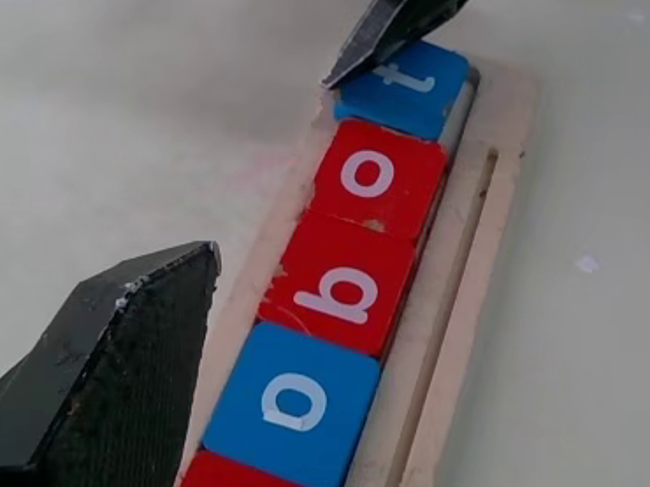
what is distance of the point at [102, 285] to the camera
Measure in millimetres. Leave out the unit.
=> 80
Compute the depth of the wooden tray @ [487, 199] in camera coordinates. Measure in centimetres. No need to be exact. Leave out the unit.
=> 19
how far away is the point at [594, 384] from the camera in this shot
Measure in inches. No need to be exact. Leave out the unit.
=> 6
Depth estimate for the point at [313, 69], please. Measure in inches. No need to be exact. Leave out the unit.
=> 9
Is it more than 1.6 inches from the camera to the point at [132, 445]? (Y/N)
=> Y.
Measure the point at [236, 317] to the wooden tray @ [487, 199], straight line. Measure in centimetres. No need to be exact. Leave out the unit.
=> 7
